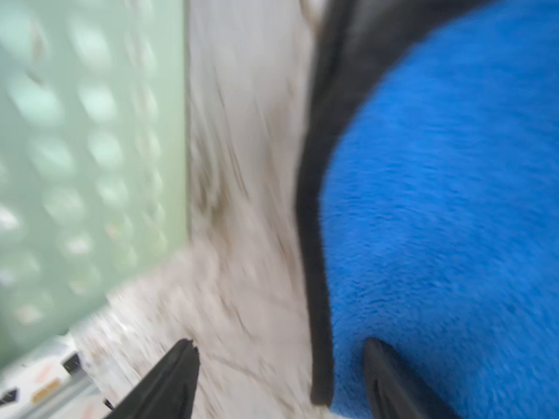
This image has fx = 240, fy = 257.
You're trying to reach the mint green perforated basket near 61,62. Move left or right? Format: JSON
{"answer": "left"}
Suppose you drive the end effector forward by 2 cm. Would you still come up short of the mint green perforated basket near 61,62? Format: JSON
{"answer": false}
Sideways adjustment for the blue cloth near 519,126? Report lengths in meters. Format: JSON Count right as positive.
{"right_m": 0.054}
